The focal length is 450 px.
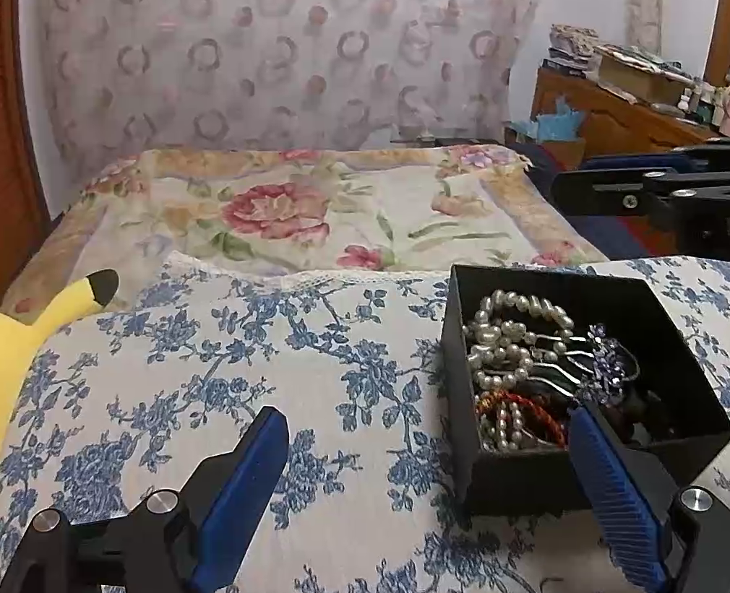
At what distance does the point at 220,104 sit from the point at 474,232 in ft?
4.539

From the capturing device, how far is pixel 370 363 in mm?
265

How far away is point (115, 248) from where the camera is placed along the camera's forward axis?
81.3 cm

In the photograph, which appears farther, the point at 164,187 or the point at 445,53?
the point at 445,53

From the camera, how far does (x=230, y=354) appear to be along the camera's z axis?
0.267 m

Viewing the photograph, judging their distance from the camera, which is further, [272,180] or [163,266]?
[272,180]

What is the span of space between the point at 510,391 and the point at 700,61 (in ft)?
6.873

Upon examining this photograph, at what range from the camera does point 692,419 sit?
0.580 ft

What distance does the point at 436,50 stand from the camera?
179.5cm

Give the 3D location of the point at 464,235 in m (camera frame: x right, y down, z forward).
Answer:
(0.216, -0.134, 0.951)

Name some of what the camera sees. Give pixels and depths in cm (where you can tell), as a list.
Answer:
- red cord bracelet [525,404]
- cluttered wooden dresser [634,107]: 140.0 cm
- black open box [699,375]: 17.7 cm
- flowered bedspread [301,216]: 100.6 cm
- blue-flowered cloth [287,368]: 26.0 cm

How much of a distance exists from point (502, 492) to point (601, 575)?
6.8cm

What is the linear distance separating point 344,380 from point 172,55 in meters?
1.888

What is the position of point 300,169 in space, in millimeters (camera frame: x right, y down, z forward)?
(-188, -354, 1209)

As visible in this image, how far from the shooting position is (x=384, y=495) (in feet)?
0.640

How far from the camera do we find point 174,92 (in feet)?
5.480

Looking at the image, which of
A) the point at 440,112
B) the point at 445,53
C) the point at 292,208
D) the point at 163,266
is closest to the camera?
the point at 163,266

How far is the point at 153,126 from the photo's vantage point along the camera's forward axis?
1732mm
